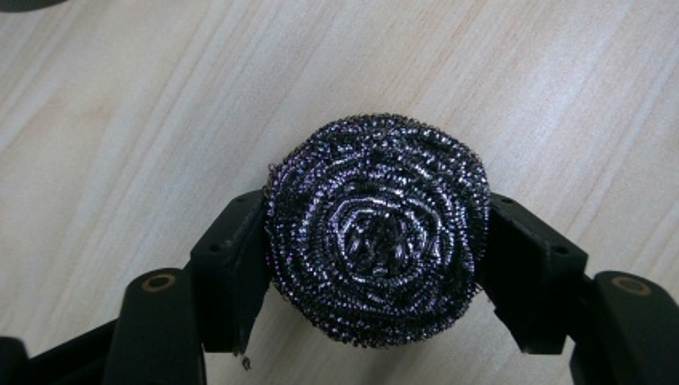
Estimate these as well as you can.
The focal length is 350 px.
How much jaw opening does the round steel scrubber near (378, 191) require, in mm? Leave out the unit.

53

